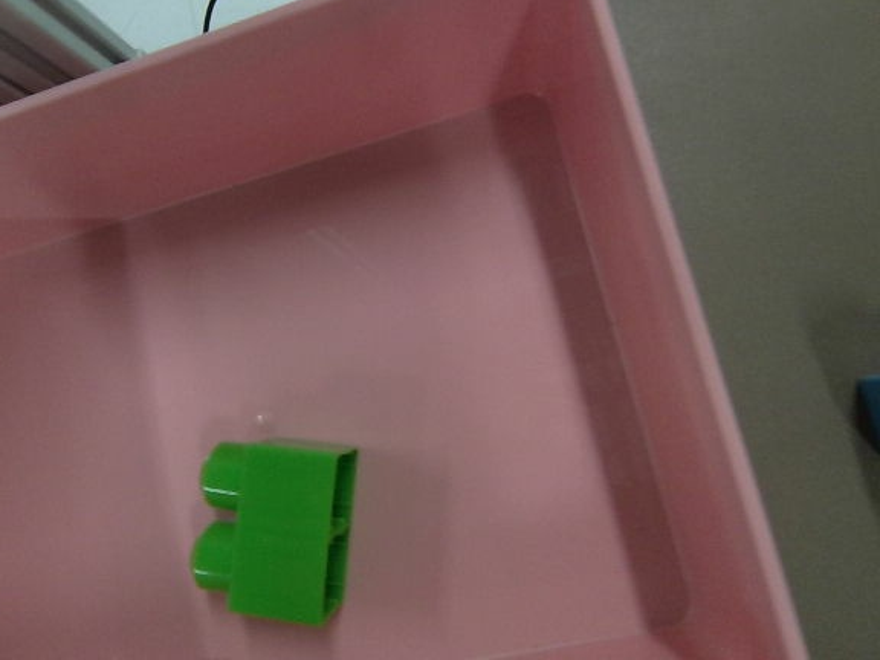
### Width of the green plastic brick greater than 2.2cm? Return JSON.
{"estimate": true}

